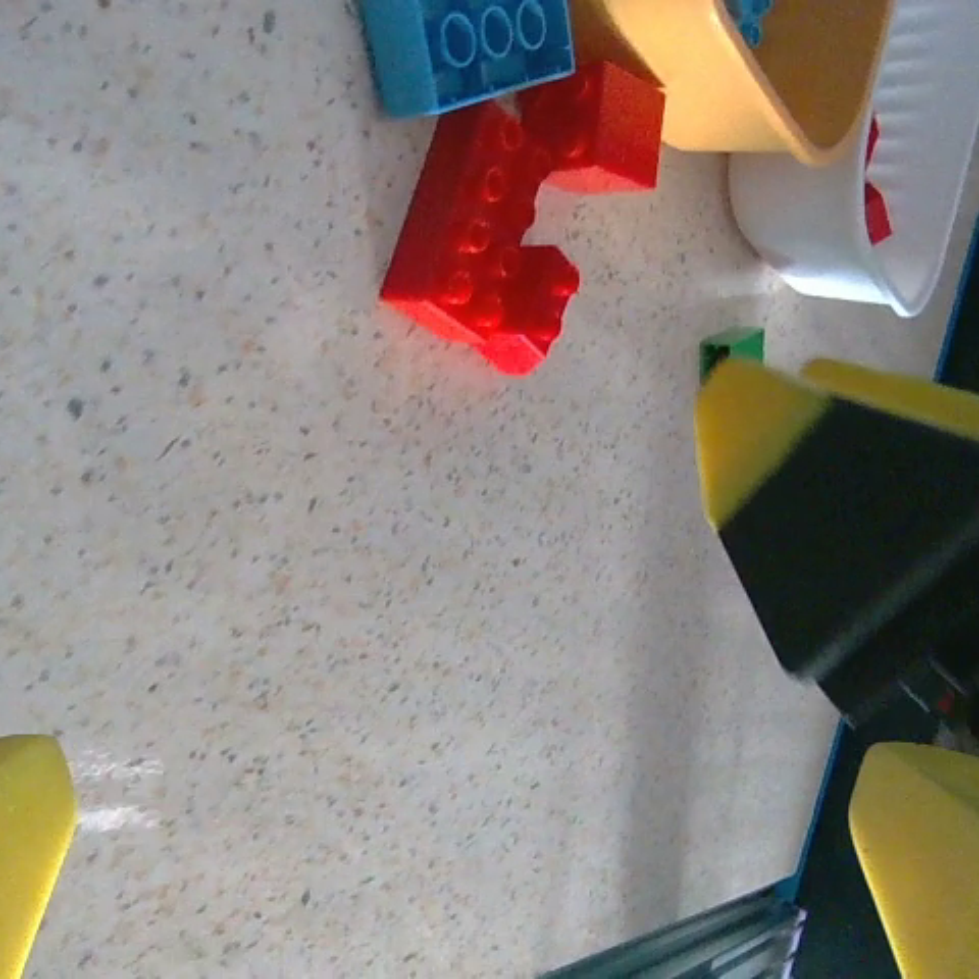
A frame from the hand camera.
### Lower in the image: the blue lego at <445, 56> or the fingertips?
the fingertips

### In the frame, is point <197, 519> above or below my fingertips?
above

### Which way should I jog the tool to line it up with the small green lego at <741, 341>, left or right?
right

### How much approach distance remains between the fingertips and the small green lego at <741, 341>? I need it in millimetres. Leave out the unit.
311

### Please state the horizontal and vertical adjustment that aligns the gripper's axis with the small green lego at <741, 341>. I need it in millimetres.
right 136 / down 39

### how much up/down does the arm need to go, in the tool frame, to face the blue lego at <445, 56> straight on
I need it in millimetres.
up 80

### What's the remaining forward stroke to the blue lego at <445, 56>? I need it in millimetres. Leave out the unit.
168

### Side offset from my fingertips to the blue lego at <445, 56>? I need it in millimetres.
left 5

